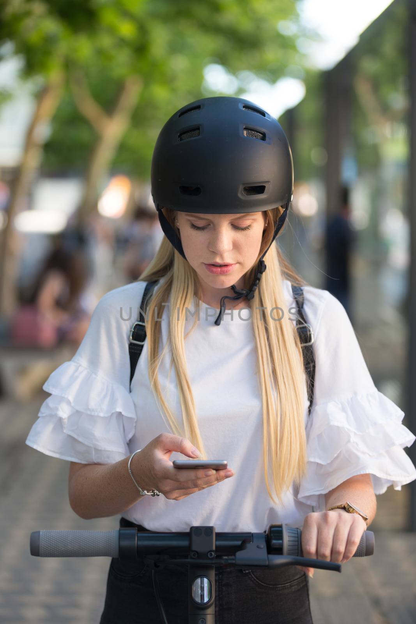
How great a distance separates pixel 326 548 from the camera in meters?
3.19

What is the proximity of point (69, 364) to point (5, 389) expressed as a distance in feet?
46.6

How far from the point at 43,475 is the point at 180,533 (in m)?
9.56

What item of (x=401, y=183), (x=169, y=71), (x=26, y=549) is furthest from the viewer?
(x=169, y=71)

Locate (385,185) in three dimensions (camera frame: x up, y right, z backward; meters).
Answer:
(1.19, 1.66, -14.12)

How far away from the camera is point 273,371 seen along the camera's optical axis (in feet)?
12.2

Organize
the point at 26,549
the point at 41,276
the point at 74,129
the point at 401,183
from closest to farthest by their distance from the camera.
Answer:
the point at 26,549
the point at 401,183
the point at 41,276
the point at 74,129

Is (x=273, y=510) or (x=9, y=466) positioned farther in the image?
(x=9, y=466)

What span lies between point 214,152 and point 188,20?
1750 centimetres

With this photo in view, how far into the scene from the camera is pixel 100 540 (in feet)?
10.5

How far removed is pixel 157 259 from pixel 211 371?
0.60 m

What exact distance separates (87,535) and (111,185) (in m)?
44.0

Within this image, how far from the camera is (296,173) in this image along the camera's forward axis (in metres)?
27.4

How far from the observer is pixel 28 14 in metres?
13.4

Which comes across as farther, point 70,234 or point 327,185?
point 70,234

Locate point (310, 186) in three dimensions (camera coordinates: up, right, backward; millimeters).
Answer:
(2135, 1753, -25565)

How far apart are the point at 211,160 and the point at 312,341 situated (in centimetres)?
54

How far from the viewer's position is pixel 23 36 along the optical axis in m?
15.1

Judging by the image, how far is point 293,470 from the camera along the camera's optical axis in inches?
146

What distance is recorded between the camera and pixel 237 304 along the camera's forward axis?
156 inches

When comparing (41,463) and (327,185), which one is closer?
(41,463)

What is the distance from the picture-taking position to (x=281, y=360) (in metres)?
3.73

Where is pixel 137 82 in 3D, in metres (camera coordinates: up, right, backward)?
(4.66, -1.43, -30.49)
